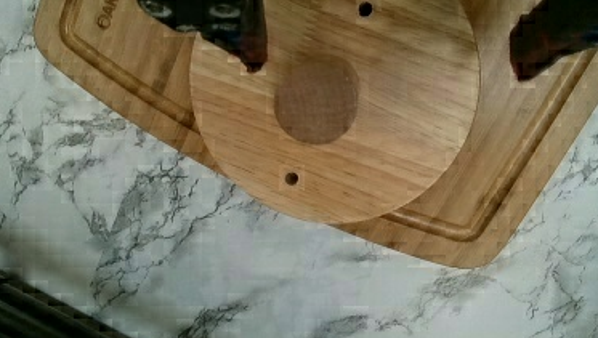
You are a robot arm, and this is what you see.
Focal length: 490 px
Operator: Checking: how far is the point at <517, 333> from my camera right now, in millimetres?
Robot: 305
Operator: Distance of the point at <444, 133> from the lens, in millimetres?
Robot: 231
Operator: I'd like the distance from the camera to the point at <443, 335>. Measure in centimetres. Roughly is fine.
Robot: 31
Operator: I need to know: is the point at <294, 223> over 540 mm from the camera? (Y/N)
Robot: N
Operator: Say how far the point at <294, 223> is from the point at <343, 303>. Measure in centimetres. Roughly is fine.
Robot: 6
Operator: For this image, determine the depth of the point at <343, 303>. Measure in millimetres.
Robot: 316
